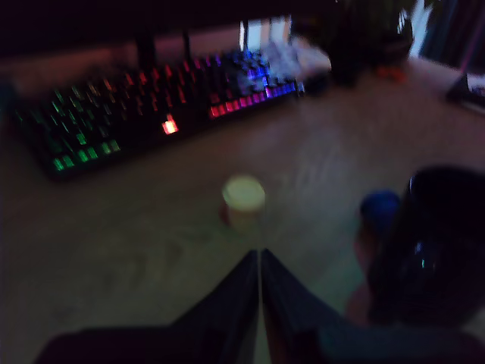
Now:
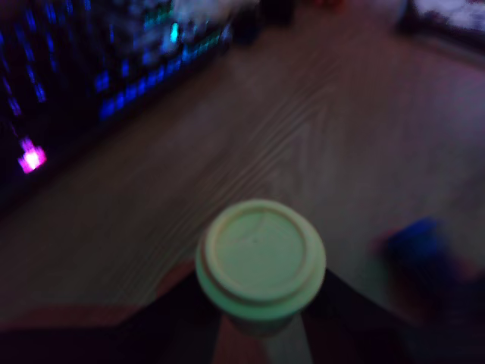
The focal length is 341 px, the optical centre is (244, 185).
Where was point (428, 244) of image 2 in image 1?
[385, 206]
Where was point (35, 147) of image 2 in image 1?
[173, 120]
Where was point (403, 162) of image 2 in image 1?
[405, 176]
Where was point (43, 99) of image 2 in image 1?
[184, 101]
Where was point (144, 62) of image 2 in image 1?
[241, 93]
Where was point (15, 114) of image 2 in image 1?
[168, 106]
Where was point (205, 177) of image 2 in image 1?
[260, 158]
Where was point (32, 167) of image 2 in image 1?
[170, 132]
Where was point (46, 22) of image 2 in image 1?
[194, 67]
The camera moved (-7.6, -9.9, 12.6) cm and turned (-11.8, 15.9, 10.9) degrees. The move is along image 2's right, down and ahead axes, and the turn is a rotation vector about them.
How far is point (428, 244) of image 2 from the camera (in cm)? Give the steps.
Same point in image 1: (385, 206)
Lens distortion: small
Corrected for the turn = (385, 206) rotated by (11.8, -15.9, -10.9) degrees = (280, 119)
Shift in x = 280 − 428 = -148 px
Pixels from centre = 280 − 244 = 36 px
Depth = (focal length × move right − pixels from centre × move ahead) ÷ shift = (341 × (-7.6) − 36 × 12.6) ÷ (-148) = (-2591.6 − 453.6) ÷ (-148) = -3045.2 ÷ (-148) = 20.6 cm
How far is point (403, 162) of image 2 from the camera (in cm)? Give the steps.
Same point in image 1: (405, 176)
Lens distortion: small
Corrected for the turn = (405, 176) rotated by (11.8, -15.9, -10.9) degrees = (293, 88)
Shift in x = 293 − 403 = -110 px
Pixels from centre = 293 − 244 = 49 px
Depth = (focal length × move right − pixels from centre × move ahead) ÷ shift = (341 × (-7.6) − 49 × 12.6) ÷ (-110) = (-2591.6 − 617.4) ÷ (-110) = -3209 ÷ (-110) = 29.2 cm
